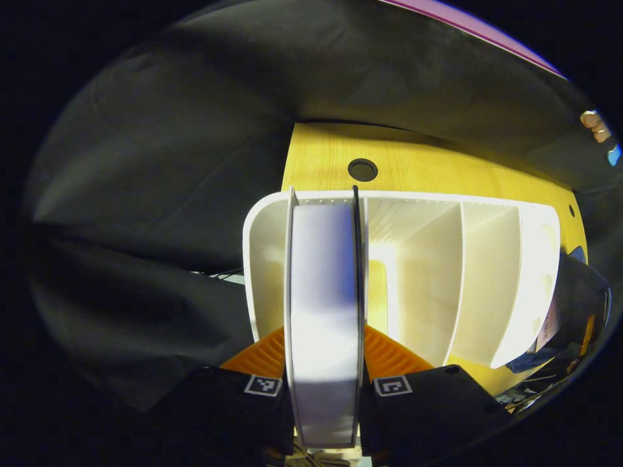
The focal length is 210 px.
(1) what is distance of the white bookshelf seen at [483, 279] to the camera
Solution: 182 mm.
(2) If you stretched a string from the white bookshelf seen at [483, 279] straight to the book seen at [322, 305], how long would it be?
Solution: 217 mm.
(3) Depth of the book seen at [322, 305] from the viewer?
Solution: 104 mm.
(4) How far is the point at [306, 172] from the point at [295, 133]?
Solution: 117 mm.
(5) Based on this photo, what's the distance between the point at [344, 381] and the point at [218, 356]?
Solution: 747 mm.
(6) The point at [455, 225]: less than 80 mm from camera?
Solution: No.
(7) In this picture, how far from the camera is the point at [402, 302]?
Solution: 276 mm.
